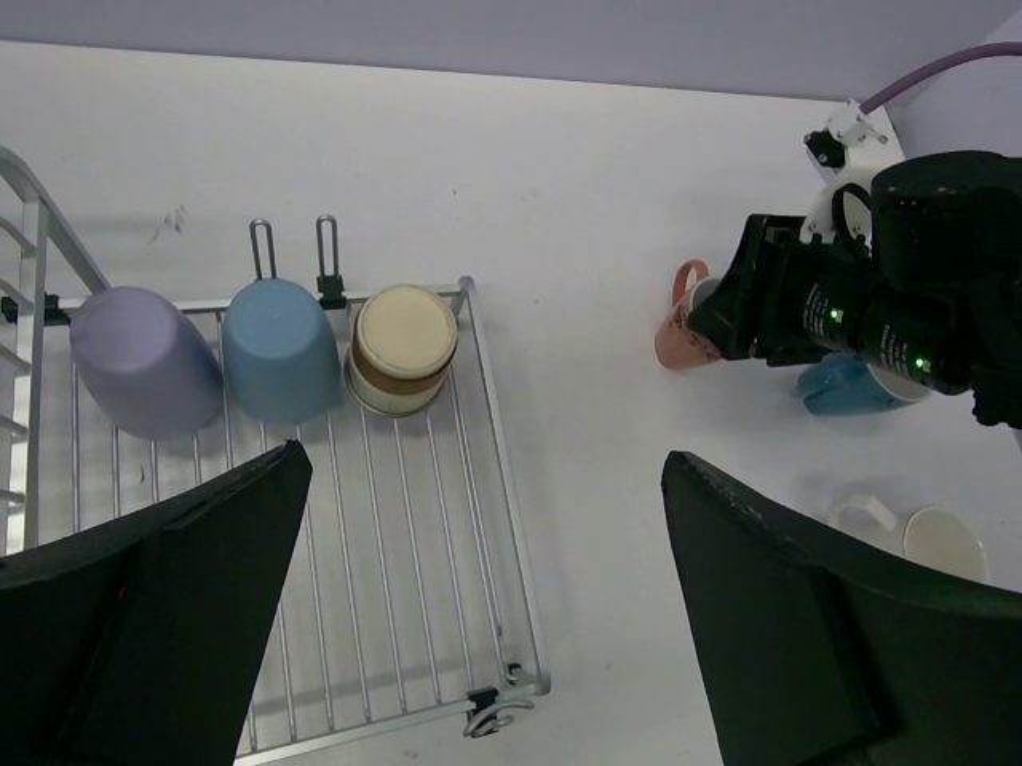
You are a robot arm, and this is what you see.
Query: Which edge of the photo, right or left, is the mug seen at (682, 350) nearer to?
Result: right
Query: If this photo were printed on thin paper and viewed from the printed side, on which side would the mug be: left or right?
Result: right
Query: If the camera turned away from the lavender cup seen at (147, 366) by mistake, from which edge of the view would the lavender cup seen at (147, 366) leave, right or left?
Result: left
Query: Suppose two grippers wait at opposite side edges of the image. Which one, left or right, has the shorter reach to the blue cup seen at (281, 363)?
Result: left
